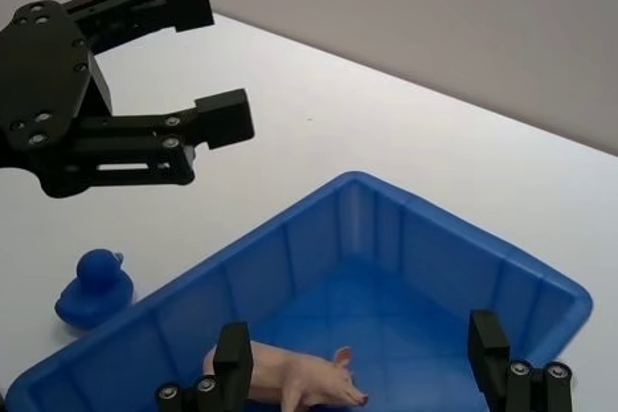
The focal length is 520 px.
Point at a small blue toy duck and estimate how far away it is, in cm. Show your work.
Pixel: (95, 281)
Edge pixels: (78, 330), (120, 253)
Size in pixels = √((120 − 78)² + (330 − 253)²) = 88 px
Physical size ≈ 5.4 cm
Distance from the camera = focal length × physical size / size in pixels = 520 × 5.4 / 88 = 31.9 cm
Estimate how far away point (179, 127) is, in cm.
17.8
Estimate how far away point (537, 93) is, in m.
0.524
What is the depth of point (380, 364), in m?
0.319
